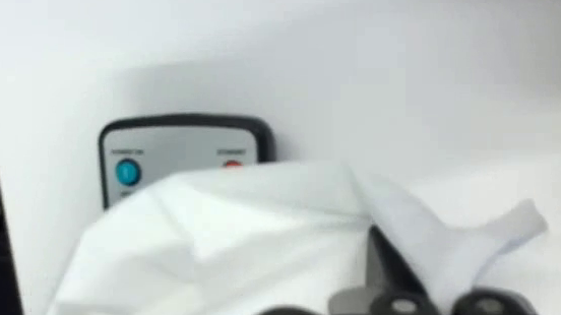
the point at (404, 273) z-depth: 0.143 m
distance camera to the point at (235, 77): 0.222 m
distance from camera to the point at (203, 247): 0.184 m
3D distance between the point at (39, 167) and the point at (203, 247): 0.086 m
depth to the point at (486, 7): 0.203 m
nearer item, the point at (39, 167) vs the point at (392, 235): the point at (392, 235)
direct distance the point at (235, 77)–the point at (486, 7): 0.073 m
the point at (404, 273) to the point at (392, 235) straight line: 0.018 m
